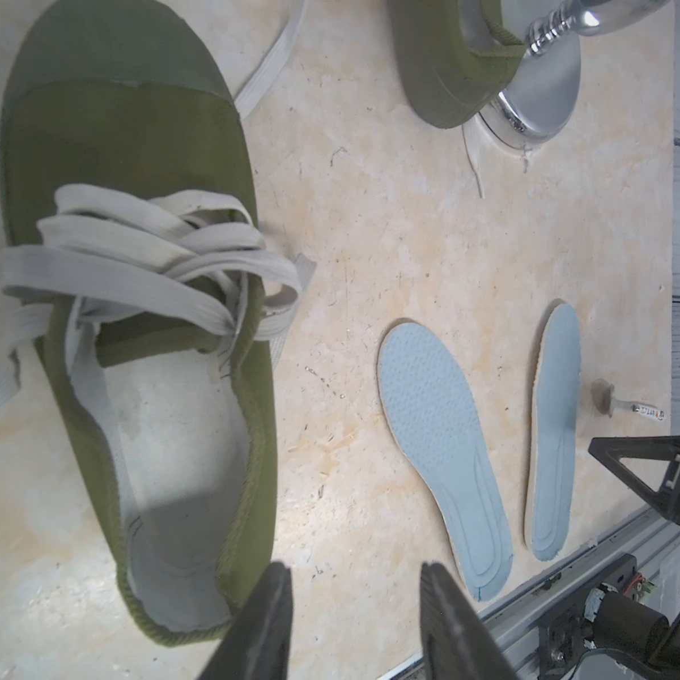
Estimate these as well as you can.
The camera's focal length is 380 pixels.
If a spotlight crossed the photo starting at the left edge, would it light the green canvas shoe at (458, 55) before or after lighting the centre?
after

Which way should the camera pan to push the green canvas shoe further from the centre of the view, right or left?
left

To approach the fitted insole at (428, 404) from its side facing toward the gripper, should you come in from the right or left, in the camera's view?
left

